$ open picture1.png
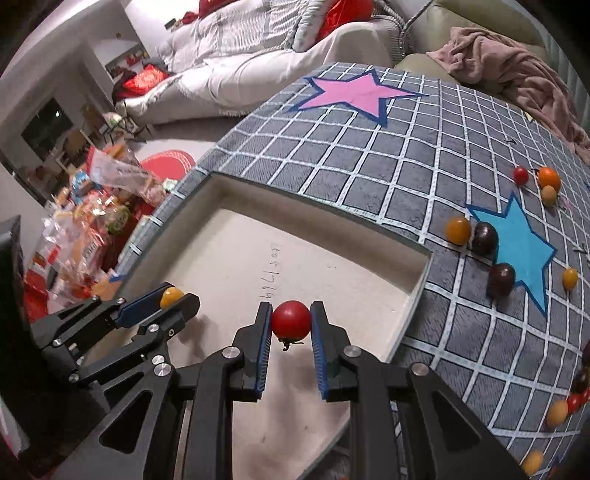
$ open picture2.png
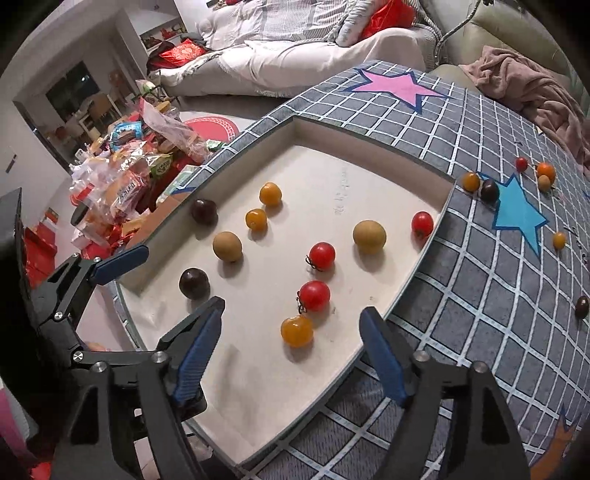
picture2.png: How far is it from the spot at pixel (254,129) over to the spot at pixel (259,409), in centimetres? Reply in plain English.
About 34 centimetres, straight-line.

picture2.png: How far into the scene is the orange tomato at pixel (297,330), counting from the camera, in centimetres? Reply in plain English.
That's 15 centimetres.

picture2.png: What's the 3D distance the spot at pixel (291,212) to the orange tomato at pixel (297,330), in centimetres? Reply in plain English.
Roughly 11 centimetres in a straight line.

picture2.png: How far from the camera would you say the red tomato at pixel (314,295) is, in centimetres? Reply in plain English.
The camera is 16 centimetres from the red tomato at pixel (314,295).

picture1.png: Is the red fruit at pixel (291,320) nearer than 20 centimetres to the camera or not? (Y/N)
Y

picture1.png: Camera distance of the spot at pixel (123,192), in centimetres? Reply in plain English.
Close to 58 centimetres.

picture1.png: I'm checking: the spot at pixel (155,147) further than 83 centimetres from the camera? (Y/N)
Y

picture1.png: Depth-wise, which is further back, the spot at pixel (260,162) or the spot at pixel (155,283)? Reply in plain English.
I'd go with the spot at pixel (260,162).

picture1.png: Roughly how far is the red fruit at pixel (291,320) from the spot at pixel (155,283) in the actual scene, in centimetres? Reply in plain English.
Looks like 16 centimetres.

